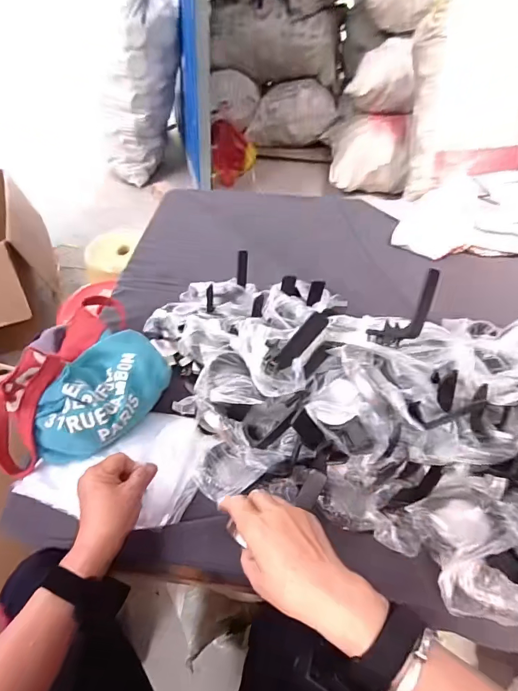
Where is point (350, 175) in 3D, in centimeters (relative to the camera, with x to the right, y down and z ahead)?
(45.8, -86.3, 235.3)

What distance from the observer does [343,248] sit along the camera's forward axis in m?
0.922

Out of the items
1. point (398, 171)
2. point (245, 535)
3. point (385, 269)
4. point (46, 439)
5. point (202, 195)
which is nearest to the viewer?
point (245, 535)

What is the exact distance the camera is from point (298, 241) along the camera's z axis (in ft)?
2.970

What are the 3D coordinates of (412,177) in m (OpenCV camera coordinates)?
(0.688, -0.748, 2.100)

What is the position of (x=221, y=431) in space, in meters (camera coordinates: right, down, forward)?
(-0.048, 0.109, 0.483)

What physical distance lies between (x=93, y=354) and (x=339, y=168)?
214.1 centimetres

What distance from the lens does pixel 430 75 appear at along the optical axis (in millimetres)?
1917

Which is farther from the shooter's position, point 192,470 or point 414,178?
point 414,178

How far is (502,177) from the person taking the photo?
1.073m

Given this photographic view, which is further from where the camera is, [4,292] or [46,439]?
[4,292]

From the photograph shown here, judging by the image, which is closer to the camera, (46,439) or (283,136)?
(46,439)

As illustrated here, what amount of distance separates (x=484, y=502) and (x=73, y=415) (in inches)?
18.29

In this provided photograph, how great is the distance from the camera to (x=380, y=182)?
7.619ft

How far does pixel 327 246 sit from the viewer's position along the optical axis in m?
0.914

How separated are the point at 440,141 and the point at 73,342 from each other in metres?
1.953

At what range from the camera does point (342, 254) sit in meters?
0.906

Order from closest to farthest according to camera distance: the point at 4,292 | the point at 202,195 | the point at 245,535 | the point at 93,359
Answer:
the point at 245,535 → the point at 93,359 → the point at 202,195 → the point at 4,292

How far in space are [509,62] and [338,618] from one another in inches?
87.97

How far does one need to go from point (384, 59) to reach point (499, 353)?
231.0 cm

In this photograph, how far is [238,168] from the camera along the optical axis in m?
2.623

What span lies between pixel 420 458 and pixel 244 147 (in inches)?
98.30

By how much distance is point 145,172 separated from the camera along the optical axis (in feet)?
8.164
